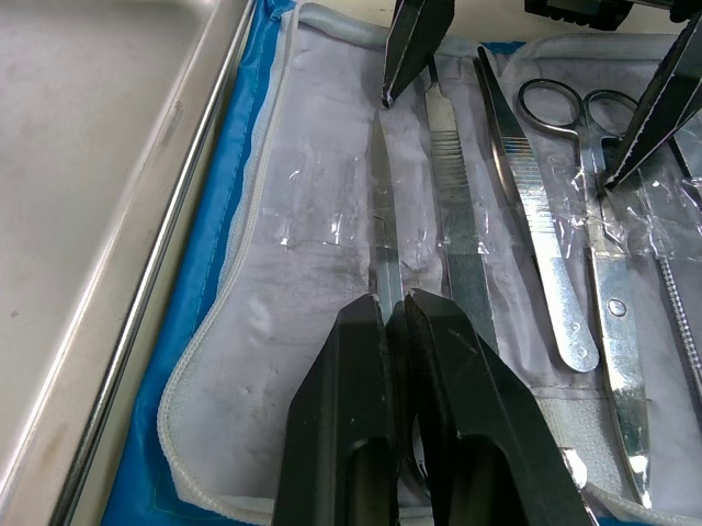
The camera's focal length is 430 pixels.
In camera coordinates, the slim flat handle @ (x=383, y=218) has a depth of 120 millimetres.
Between the slim flat handle @ (x=383, y=218) and the tray @ (x=98, y=166), the distance is 100 millimetres.
Between the spot at pixel (x=2, y=401) and the tray @ (x=98, y=166), the one more in the foreground is the spot at pixel (x=2, y=401).
The range offset of the spot at pixel (x=18, y=172) beyond the spot at pixel (x=557, y=365) is 44 millimetres.
The Euclidean distance from the spot at pixel (x=655, y=467) to the spot at pixel (x=208, y=408) measures 95 millimetres.
